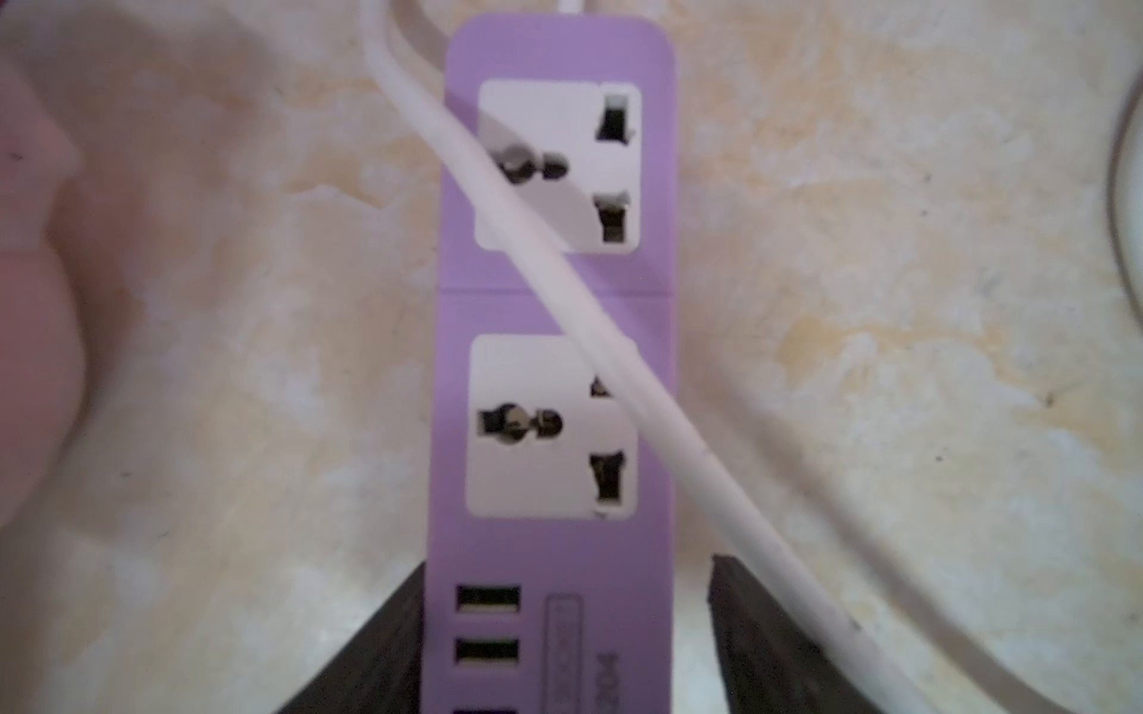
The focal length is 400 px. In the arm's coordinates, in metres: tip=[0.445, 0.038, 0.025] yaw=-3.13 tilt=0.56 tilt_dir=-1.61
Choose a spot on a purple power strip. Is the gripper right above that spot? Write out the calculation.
Purple power strip: at (581, 635)
Spot straight below the gripper: (578, 579)
Error right in the image ≈ -0.001 m
Error up in the image ≈ 0.000 m
Image right, in the arm's axes = (cos(yaw), sin(yaw)) = (cos(-3.13), sin(-3.13)) = (-1.000, -0.012)
Image up, in the arm's axes = (-sin(yaw), cos(yaw)) = (0.012, -1.000)
Move = error right · image right + error up · image up = -0.001 · (-1.000, -0.012) + 0.000 · (0.012, -1.000) = (0.001, 0.000) m
Goal = tip + move = (0.445, 0.038) + (0.001, 0.000) = (0.446, 0.038) m
Distance to move = √(0.001² + 0.000²) = 0.001 m
Lined up (within 0.02 m)? 0.001 < 0.02, so yes
